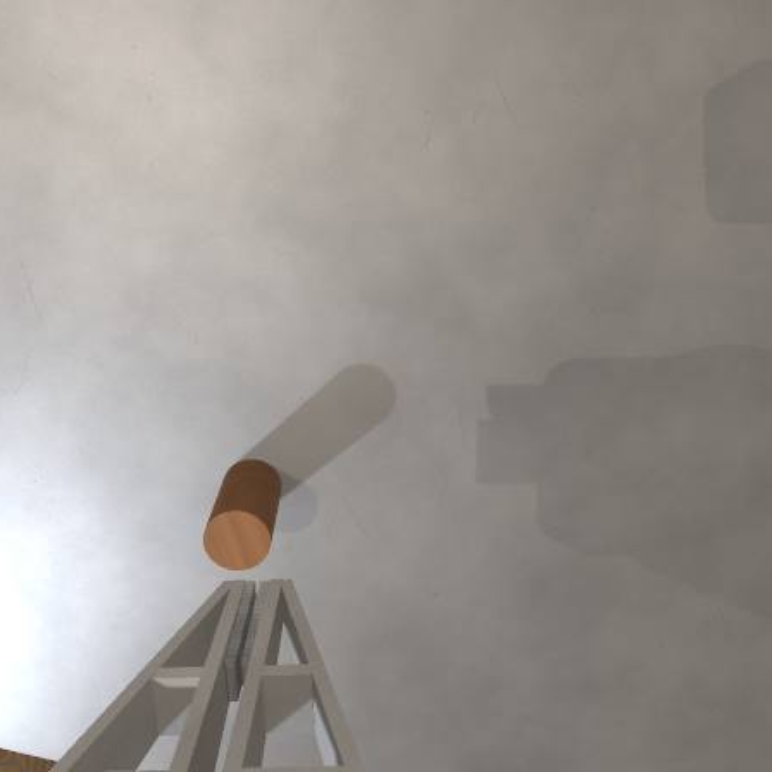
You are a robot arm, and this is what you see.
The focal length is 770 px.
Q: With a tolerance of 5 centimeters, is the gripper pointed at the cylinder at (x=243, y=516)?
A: no
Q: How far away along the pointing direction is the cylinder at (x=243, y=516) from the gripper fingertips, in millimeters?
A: 137 millimeters
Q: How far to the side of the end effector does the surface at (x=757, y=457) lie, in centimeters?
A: right by 18.7 centimeters
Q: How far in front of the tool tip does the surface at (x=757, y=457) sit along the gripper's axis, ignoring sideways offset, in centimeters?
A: 18.5 centimeters
